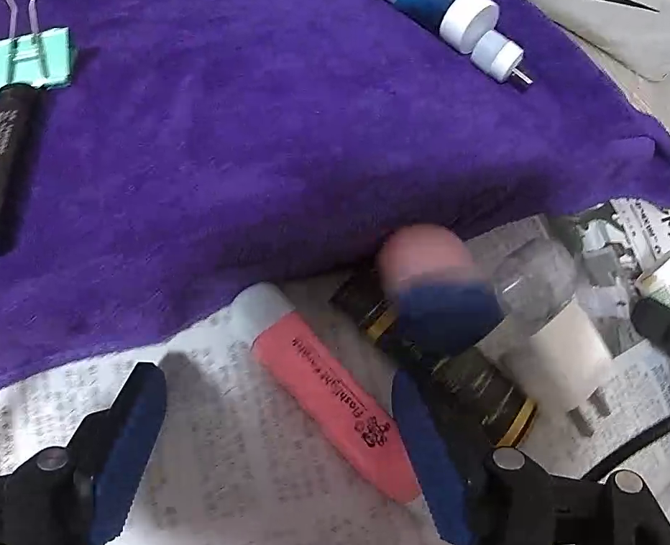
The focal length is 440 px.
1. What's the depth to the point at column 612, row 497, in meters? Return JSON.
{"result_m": 0.064}
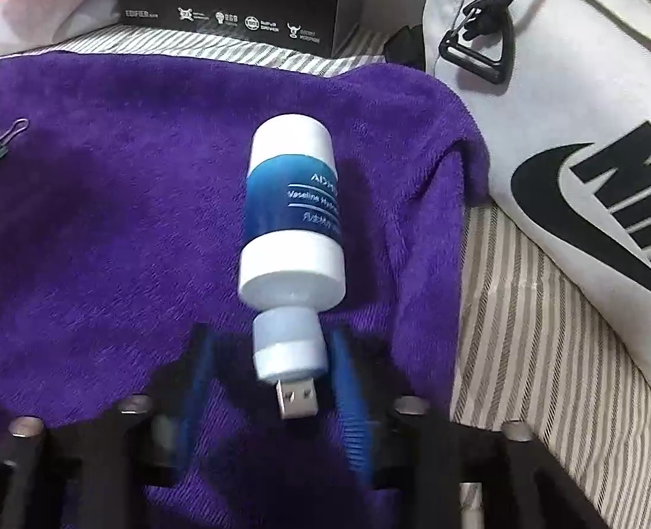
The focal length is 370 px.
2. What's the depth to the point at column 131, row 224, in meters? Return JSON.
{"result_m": 0.148}
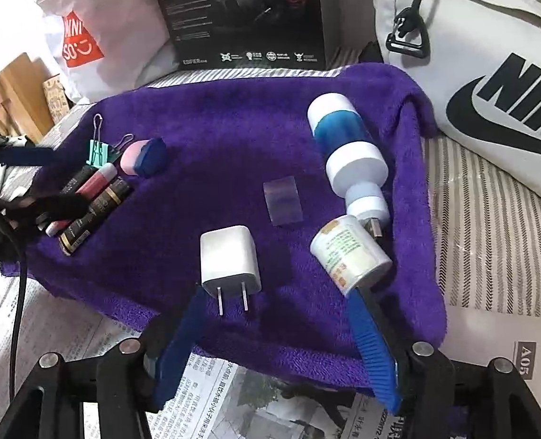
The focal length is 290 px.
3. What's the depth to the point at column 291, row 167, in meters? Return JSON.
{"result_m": 0.203}
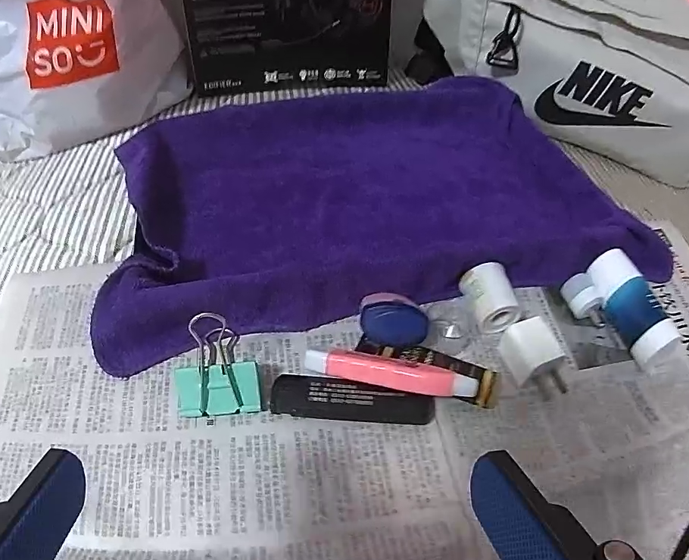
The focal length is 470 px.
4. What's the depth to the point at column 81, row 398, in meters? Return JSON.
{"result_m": 0.221}
